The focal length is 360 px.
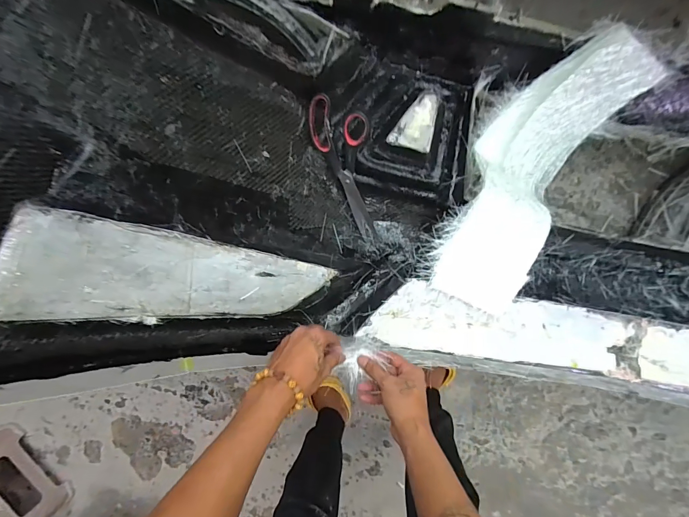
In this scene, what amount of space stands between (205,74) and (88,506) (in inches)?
47.72

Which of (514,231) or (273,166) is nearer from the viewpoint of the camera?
(273,166)

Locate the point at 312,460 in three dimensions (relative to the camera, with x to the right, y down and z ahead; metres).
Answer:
(-0.062, 0.390, 0.692)

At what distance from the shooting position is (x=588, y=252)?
0.649 m

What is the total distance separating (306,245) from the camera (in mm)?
548

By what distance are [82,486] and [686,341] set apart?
4.673ft

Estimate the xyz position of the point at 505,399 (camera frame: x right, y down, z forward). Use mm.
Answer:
(426, 373, 945)

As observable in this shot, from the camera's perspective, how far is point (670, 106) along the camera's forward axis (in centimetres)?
58.6

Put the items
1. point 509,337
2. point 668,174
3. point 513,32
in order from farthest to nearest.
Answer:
point 668,174
point 509,337
point 513,32

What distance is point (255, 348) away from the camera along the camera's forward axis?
0.553 meters

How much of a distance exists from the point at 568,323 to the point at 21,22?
76.8cm

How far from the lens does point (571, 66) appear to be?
519 millimetres

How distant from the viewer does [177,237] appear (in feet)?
1.279

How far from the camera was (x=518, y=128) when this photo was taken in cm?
58.6

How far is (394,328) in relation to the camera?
1.827 feet

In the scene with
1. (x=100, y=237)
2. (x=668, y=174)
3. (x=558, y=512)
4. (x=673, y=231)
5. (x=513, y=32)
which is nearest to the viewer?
(x=100, y=237)

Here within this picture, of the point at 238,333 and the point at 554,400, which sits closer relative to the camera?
the point at 238,333

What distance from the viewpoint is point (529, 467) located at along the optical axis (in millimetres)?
986

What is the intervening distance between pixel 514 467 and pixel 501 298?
27.24 inches

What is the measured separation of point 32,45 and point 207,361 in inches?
15.29

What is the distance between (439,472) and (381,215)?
37.8cm

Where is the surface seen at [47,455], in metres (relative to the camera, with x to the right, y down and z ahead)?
(-0.790, 0.525, 0.952)

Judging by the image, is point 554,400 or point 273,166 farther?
point 554,400
